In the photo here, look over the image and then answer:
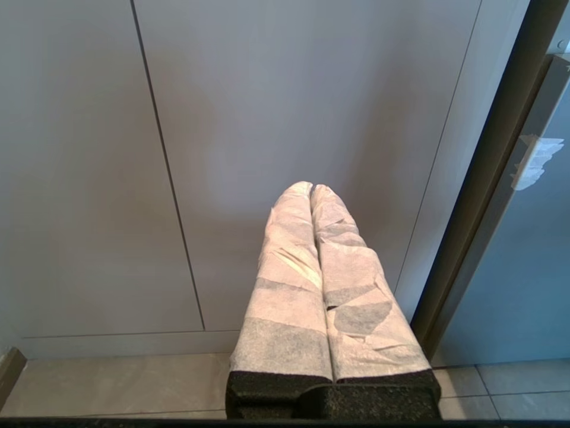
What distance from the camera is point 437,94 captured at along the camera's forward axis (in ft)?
1.980

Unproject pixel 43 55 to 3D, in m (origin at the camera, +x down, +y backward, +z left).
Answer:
(-0.212, -0.508, 0.324)

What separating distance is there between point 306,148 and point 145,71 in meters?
0.269

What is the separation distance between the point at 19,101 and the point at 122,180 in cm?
18.3

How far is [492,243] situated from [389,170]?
0.232 metres

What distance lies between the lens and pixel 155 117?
0.583m

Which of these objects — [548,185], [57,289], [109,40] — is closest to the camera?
[109,40]

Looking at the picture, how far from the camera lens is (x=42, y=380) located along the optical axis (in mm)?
962

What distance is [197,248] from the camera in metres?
0.776

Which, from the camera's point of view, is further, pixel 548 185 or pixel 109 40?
pixel 548 185

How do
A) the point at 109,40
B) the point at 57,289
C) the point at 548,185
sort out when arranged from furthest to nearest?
the point at 57,289 > the point at 548,185 > the point at 109,40

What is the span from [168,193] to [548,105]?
60.2 centimetres

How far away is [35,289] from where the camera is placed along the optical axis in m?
0.811

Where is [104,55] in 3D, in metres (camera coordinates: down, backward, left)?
(-0.214, -0.516, 0.245)

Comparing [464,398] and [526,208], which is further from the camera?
[464,398]

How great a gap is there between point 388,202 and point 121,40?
517mm

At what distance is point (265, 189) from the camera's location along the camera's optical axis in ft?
2.273

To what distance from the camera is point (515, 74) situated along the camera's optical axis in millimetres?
601

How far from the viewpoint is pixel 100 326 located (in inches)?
36.20

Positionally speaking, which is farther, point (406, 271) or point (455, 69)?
point (406, 271)

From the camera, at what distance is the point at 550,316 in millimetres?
878

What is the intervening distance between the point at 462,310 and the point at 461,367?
0.278 m

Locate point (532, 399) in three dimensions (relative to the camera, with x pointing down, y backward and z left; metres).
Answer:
(0.462, -0.965, -0.619)
